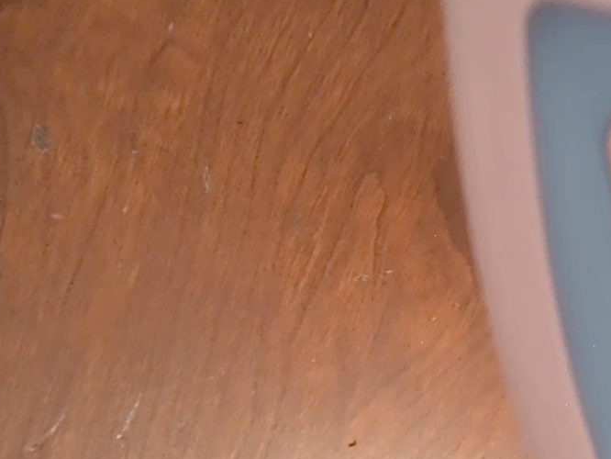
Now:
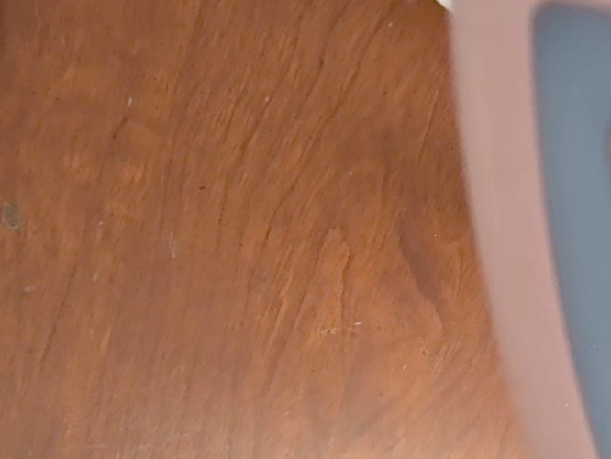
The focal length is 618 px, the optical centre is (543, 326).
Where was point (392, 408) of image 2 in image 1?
[419, 360]
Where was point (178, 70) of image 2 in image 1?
out of view
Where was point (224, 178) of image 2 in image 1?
[262, 113]
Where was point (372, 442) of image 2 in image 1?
[397, 394]
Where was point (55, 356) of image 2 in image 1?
[80, 289]
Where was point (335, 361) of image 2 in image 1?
[365, 309]
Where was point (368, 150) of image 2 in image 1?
[408, 94]
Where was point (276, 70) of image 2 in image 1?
[320, 5]
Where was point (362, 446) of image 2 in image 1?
[388, 397]
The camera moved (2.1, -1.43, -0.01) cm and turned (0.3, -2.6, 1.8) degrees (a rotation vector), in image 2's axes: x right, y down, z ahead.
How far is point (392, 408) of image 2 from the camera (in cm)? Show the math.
Match in image 1: (419, 360)
Lens distortion: small
Corrected for the turn = (419, 360) rotated by (-0.3, 2.6, -1.8) degrees = (449, 366)
Parallax in x = 449 - 392 = 57 px
Pixels from centre = 449 - 543 = -94 px
Depth = (focal length * move right - pixels from centre * move ahead) / parallax = (618 * 2.1 - (-94) * (-0.01)) / 57 = (1297.8 - 0.94) / 57 = 1296.86 / 57 = 22.8 cm
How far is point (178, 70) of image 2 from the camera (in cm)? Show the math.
Match in image 1: out of view, so can't triangulate
Estimated depth ≈ 18.7 cm
